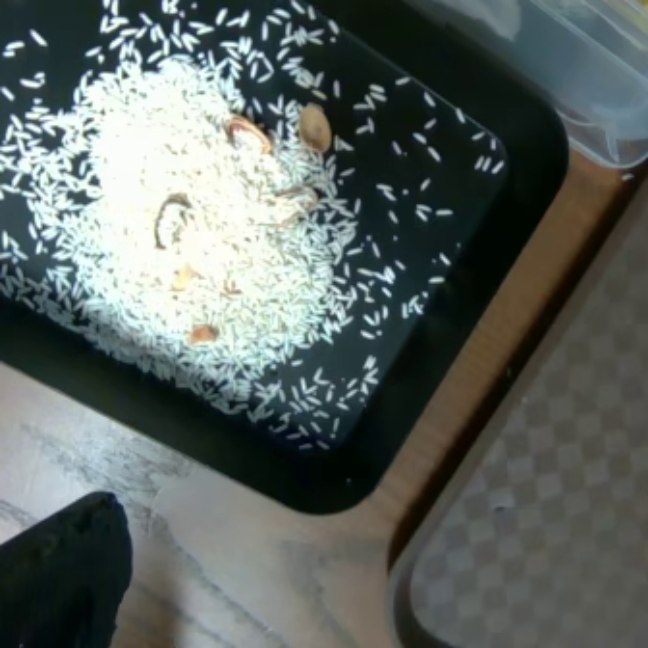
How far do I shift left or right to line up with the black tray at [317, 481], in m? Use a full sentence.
Laterally, the black tray at [317, 481] lies away from the gripper tips by 0.030m to the left.
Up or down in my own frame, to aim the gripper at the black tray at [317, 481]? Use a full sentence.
To aim directly at the black tray at [317, 481], the end effector must shift, in its own frame, down.
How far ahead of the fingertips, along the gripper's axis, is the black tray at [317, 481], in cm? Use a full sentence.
For the fingertips to be even with the black tray at [317, 481], the arm must advance 13.5cm.
